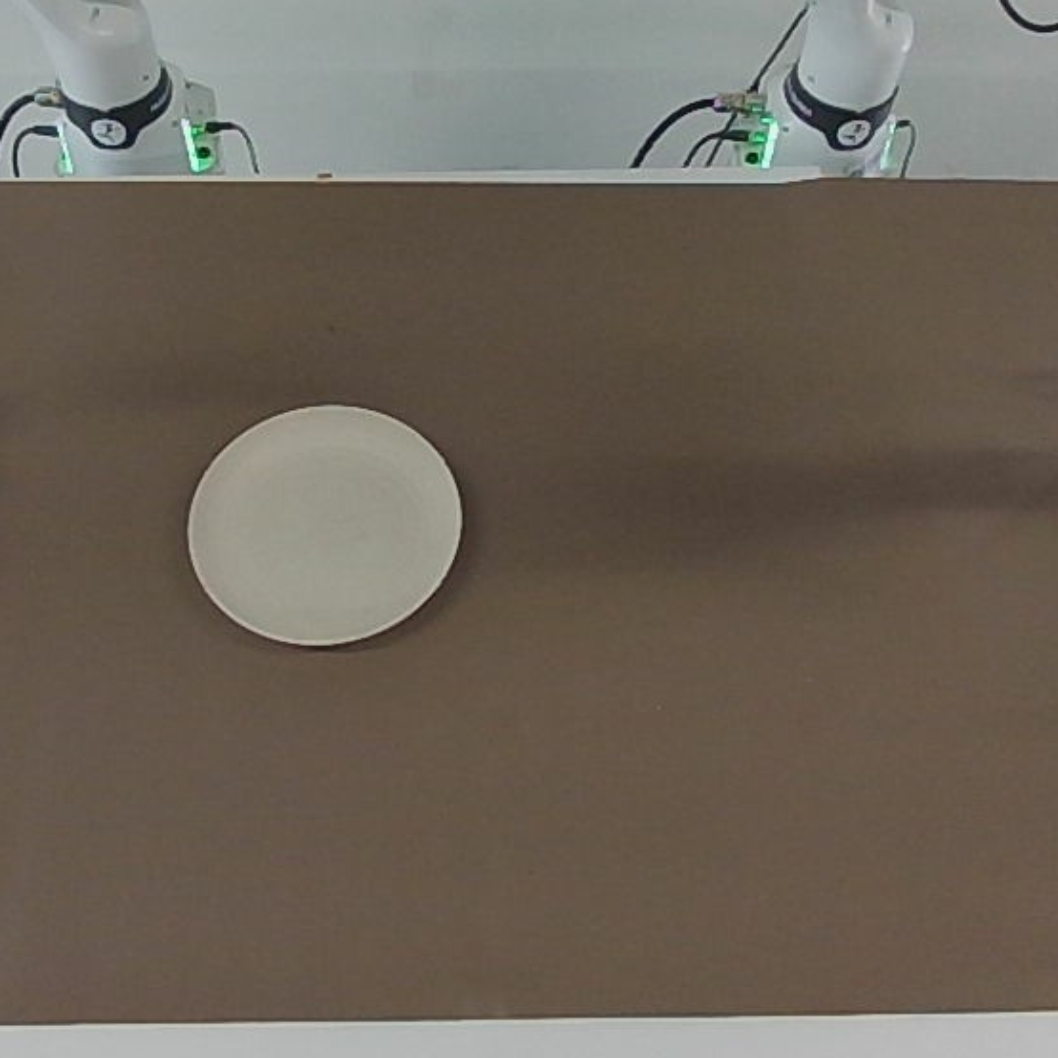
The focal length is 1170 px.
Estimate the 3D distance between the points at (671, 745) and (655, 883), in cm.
10.2
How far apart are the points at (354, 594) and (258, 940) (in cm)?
26.5
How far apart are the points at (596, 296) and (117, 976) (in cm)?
71.3
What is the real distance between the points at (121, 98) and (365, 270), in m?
0.34
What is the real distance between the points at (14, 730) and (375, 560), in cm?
30.4
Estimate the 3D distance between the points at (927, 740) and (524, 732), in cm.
31.0
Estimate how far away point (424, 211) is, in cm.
122.4
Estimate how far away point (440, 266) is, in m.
1.18
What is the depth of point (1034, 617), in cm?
96.3
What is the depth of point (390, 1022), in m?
0.78
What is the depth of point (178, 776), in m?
0.88
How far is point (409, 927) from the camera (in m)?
0.82
